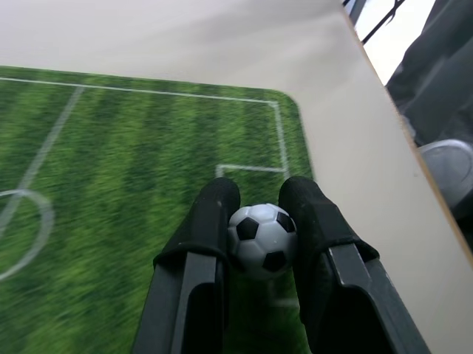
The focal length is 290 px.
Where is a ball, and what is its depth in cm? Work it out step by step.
Location: (263, 237)
Edge pixels: (262, 203), (262, 279)
Span in pixels = 279 - 203 = 76 px
True span: about 2.1 cm
Distance = focal length * true span / span in pixels = 290 * 2.1 / 76 = 8.0 cm
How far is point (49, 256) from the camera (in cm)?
10.1
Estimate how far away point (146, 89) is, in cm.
16.5
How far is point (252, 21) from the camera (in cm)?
23.4
